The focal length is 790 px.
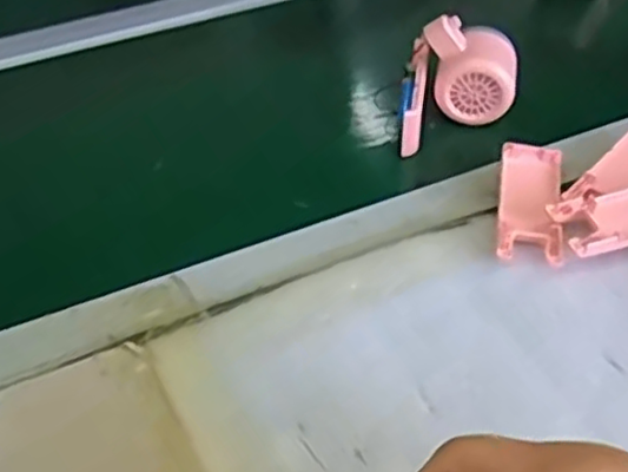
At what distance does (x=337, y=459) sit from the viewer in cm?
40.4

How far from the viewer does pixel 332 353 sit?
446 millimetres

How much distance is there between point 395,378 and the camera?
17.09 inches

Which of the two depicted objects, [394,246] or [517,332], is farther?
[394,246]

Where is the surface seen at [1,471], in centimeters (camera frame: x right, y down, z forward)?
(-15.7, 11.8, 39.4)

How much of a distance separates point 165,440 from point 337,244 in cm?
17.2

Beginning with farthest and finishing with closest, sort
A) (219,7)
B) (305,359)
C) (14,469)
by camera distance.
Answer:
1. (219,7)
2. (305,359)
3. (14,469)

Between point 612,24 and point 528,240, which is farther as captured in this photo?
point 612,24

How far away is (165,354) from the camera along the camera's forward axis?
44.9cm

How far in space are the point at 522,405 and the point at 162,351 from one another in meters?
0.202

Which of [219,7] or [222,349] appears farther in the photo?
[219,7]

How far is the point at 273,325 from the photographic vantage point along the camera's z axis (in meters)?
0.461

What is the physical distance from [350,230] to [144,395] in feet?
0.578

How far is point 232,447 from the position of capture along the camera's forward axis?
0.408 m

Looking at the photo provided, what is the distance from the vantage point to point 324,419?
419mm

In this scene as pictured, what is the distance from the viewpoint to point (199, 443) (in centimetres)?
40.9

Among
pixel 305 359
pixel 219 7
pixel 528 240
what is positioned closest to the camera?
pixel 305 359

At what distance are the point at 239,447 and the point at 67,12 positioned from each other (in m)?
0.897

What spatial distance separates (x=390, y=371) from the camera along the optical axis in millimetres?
437

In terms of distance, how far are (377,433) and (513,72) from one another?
1.009ft

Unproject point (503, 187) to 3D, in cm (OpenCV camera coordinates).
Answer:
(12.7, -3.3, 53.1)

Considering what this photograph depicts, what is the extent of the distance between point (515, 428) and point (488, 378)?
32 millimetres

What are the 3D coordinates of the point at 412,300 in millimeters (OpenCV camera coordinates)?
(59, 38, 473)
